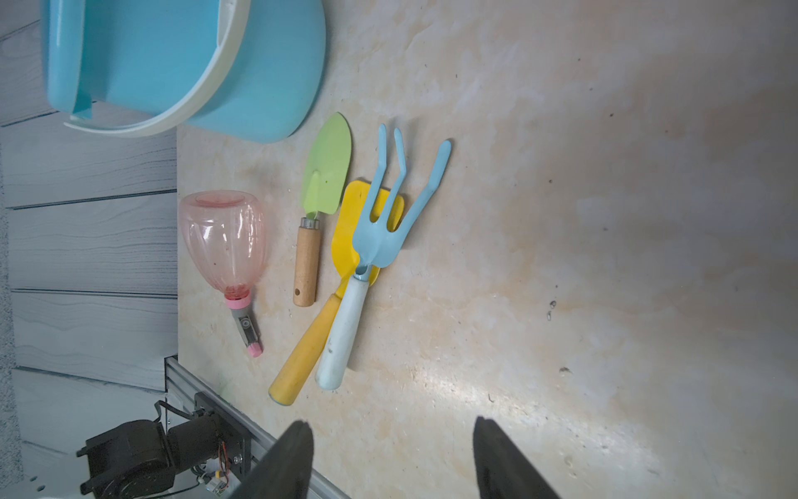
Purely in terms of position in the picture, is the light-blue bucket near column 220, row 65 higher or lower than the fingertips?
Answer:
higher
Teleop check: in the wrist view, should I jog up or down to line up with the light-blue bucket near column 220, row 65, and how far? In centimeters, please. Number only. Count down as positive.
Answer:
-11.8
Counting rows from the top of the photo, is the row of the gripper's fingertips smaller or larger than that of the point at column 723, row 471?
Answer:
smaller
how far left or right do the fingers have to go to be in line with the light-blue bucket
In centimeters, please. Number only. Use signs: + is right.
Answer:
-12.6
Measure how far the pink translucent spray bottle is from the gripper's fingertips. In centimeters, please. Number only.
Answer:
29.5
